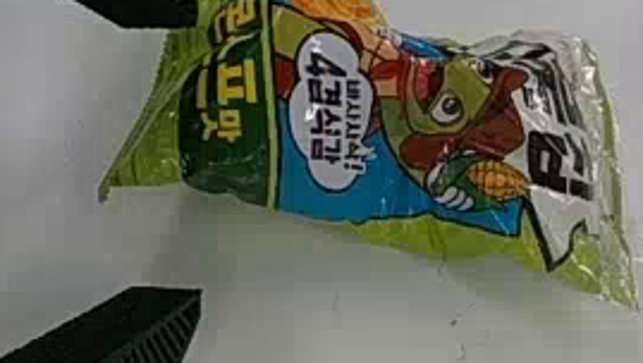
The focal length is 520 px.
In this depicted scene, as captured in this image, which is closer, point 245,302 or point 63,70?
point 245,302

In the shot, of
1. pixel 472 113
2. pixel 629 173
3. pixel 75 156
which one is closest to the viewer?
pixel 472 113

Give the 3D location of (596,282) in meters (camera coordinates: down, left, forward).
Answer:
(0.044, -0.119, 0.214)

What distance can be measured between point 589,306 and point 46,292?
0.234 meters

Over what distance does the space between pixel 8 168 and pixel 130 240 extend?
0.060 m

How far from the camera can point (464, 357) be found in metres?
0.219

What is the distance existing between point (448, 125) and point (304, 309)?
0.096 meters

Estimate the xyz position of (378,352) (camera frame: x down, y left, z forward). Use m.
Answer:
(0.070, -0.024, 0.214)

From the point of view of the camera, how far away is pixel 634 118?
1.067 ft

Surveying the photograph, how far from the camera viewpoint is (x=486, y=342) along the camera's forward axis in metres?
0.224

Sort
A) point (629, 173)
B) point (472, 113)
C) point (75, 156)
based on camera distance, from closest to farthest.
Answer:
1. point (472, 113)
2. point (75, 156)
3. point (629, 173)

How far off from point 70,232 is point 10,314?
3.5 cm

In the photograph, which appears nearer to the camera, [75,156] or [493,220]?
[493,220]

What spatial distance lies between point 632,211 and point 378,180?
17.0 centimetres

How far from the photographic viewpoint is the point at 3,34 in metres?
0.270

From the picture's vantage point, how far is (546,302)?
0.786 ft

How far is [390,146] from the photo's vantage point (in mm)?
212

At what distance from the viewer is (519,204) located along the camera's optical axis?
0.687ft

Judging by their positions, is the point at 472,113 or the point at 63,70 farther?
the point at 63,70

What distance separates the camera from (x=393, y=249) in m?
0.240

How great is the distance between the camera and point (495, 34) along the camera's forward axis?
13.56 inches

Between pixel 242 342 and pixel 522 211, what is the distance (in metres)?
0.124

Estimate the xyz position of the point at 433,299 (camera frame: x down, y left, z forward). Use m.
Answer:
(0.053, -0.051, 0.230)
